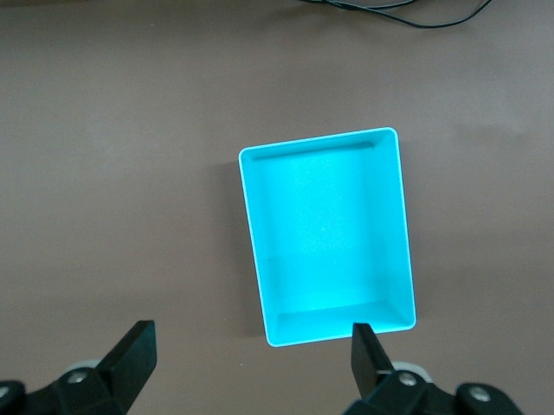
**In this image, which is closer: the spot at <233, 145> or the bin at <251, 225>?**
bin at <251, 225>

**How far into the scene is the spot at <196, 201>, counting from the camera (inches)? Roughly is fine.**
24

**Work out how far the spot at <355, 156> is from the camera's viewpoint. (Unit: inches) Roughly is fine.**
24

**Between the bin at <251, 225> and the spot at <364, 67>, what's the distance (inches)? Roughly is fine.**
14

**How far does the camera sit from the spot at <87, 98> (inches)? Roughly is fine.**
24

